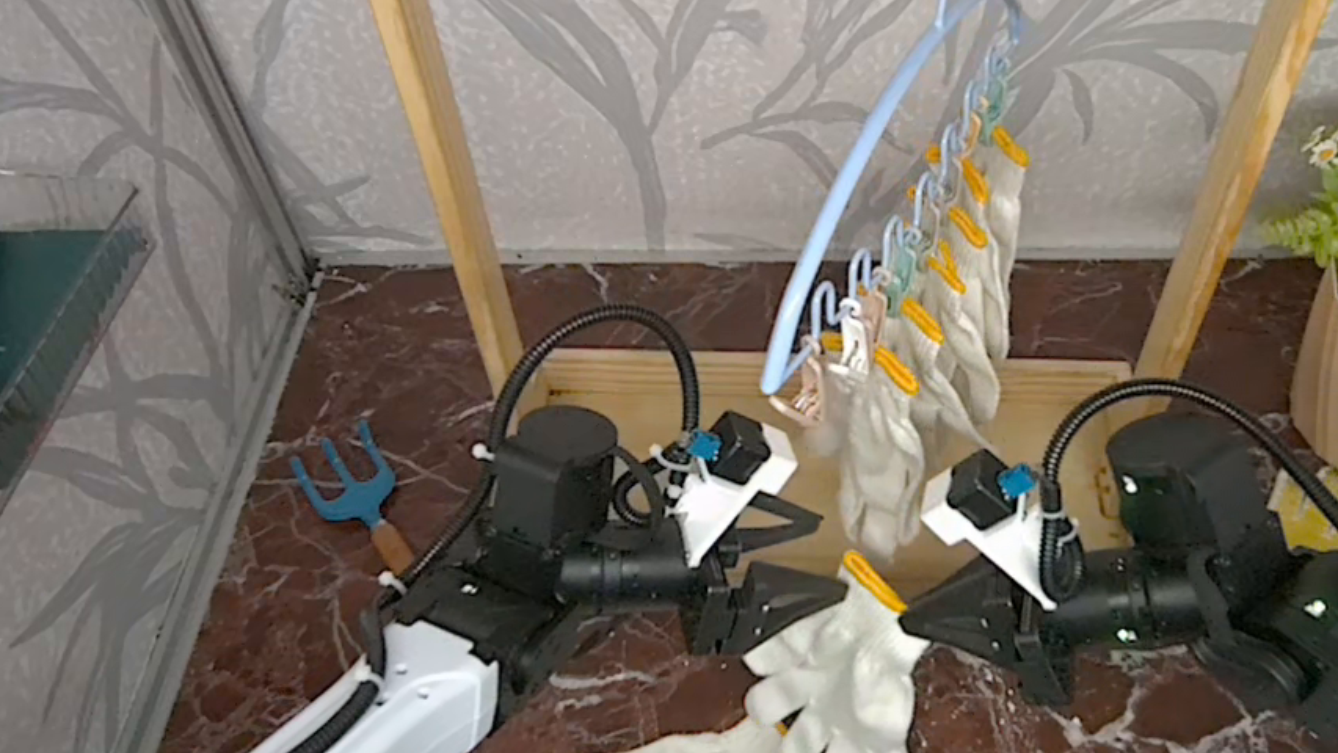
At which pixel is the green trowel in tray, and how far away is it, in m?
(18, 276), 0.786 m
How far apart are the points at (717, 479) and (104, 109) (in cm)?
65.5
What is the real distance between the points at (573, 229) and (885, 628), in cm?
68.0
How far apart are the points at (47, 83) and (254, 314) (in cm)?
36.4
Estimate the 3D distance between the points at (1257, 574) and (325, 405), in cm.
87.0
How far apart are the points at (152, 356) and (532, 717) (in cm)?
47.2
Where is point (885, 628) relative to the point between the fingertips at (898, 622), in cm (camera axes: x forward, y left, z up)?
0.9, 0.7, -0.6
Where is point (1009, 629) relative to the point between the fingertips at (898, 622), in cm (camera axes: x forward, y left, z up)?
-5.3, -5.9, 0.7
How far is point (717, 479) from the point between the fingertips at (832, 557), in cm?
12.6
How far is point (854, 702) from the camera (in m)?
0.746
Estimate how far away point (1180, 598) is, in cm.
61.6
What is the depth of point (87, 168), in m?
0.927
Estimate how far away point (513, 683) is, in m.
0.609
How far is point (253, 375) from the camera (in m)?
1.189
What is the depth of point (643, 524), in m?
0.702
